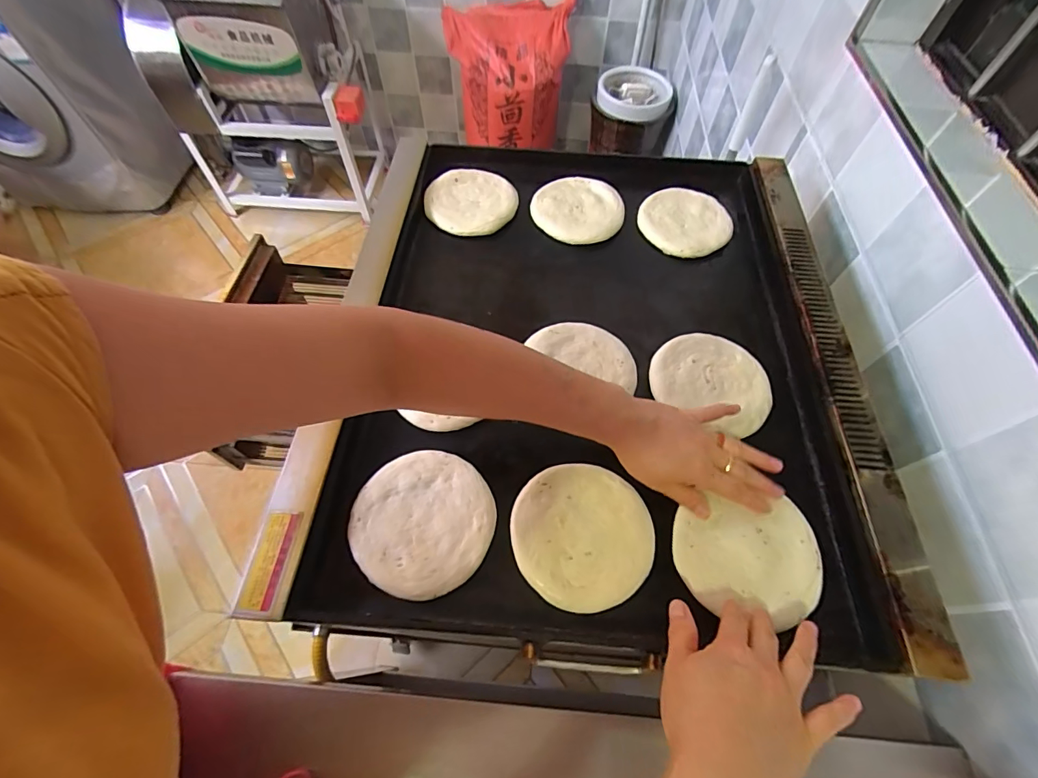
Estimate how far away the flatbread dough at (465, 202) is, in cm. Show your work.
Endpoints: (423, 202), (518, 202)
Actual span ≈ 13.6 cm
Span in pixels = 518 − 423 = 95 px
Focal length ≈ 450 px
Depth = focal length × actual span ÷ span in pixels = 450 × 13.6 ÷ 95 = 64.4 cm
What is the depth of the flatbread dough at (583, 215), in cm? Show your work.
Endpoints: (529, 210), (625, 210)
Actual span ≈ 13.6 cm
Span in pixels = 625 − 529 = 96 px
Depth = focal length × actual span ÷ span in pixels = 450 × 13.6 ÷ 96 = 63.8 cm
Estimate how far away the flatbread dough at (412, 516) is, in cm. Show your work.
Endpoints: (423, 450), (423, 602)
Actual span ≈ 14.1 cm
Span in pixels = 602 − 450 = 152 px
Depth = focal length × actual span ÷ span in pixels = 450 × 14.1 ÷ 152 = 41.7 cm
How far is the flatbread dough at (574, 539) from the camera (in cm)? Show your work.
Endpoints: (582, 463), (583, 615)
Actual span ≈ 14.0 cm
Span in pixels = √((583 − 582)² + (615 − 463)²) = 152 px
Depth = focal length × actual span ÷ span in pixels = 450 × 14.0 ÷ 152 = 41.4 cm
